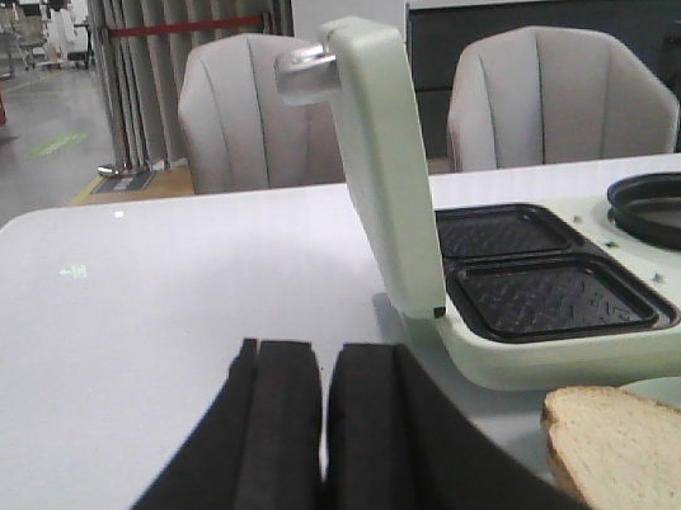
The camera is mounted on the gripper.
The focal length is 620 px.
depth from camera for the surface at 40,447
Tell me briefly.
Seen from the camera, the surface at 40,447 lies at a depth of 410 mm.
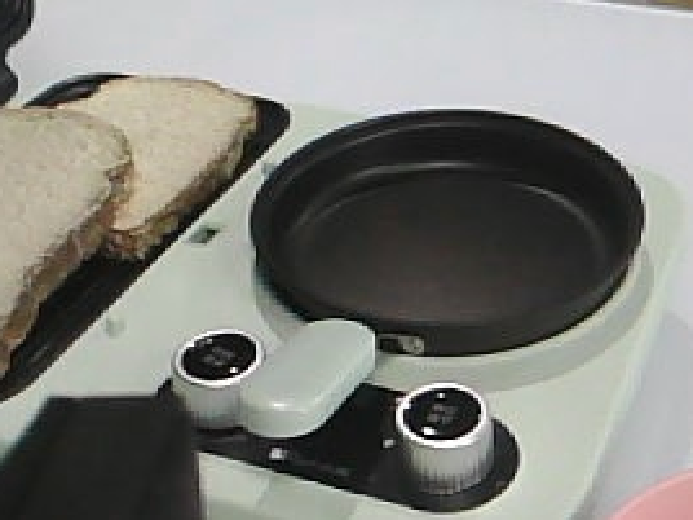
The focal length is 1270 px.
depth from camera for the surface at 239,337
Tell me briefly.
Seen from the camera, the surface at 239,337 lies at a depth of 462 mm.
